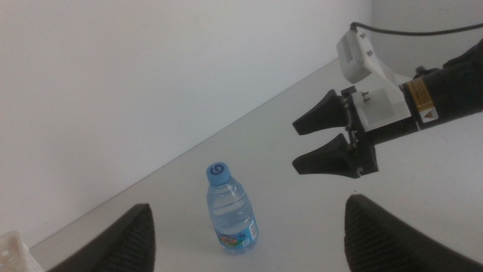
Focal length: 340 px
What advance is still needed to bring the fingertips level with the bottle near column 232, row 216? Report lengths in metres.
0.303 m
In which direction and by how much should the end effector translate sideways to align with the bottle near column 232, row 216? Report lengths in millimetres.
17 mm to the left
